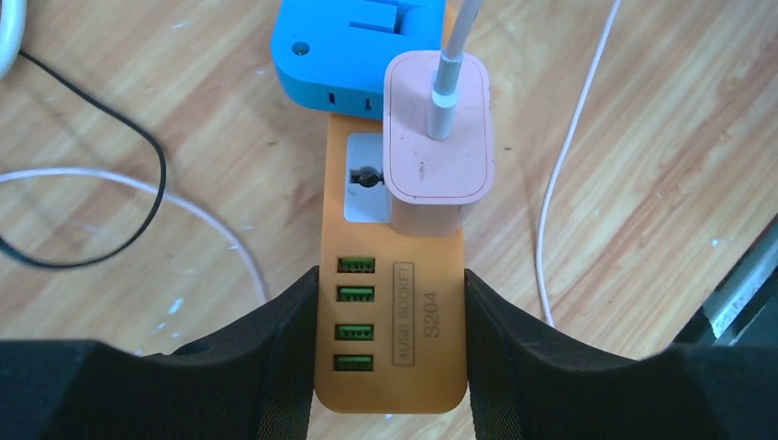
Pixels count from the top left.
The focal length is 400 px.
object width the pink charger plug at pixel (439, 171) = 1.1 inches
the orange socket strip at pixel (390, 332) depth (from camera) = 4.9 inches
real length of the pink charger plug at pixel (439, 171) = 2.0 inches
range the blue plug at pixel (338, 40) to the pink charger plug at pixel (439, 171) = 2.6 inches
